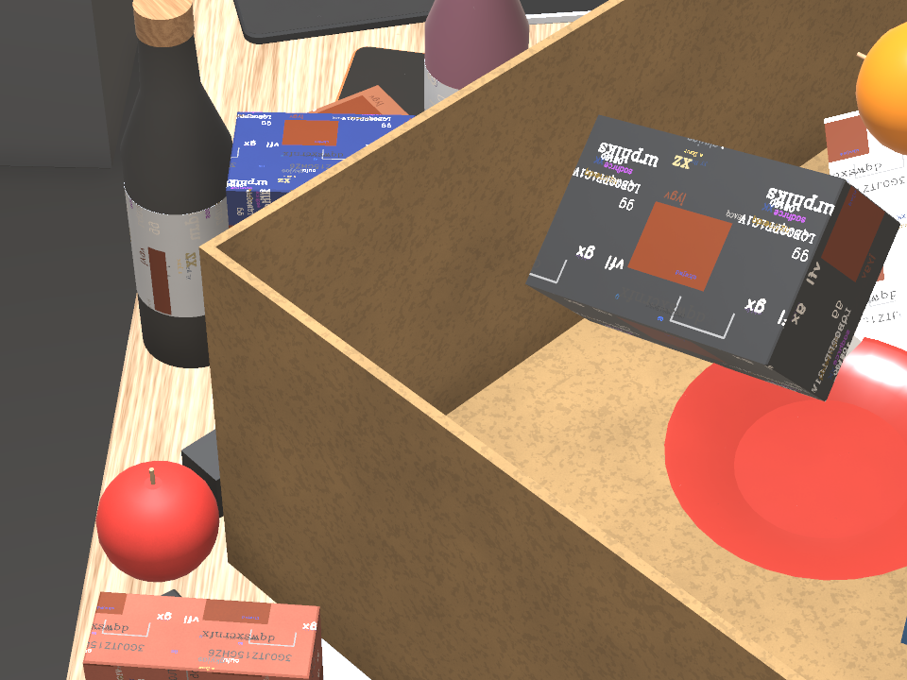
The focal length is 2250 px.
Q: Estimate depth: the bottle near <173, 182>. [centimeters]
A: around 118.1 cm
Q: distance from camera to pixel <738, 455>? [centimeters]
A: around 109.6 cm
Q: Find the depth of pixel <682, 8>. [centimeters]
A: around 120.7 cm
